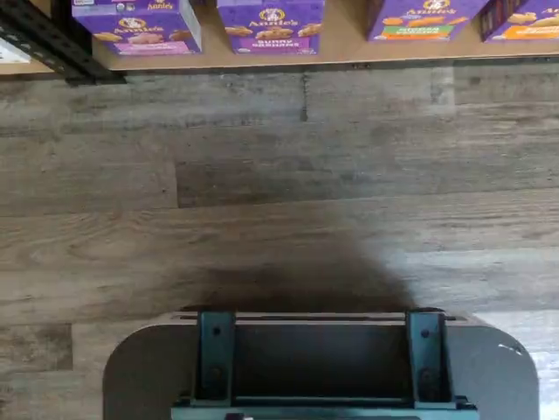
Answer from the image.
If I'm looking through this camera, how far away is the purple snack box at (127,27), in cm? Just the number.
72.1
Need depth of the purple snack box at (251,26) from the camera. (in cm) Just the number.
74.3
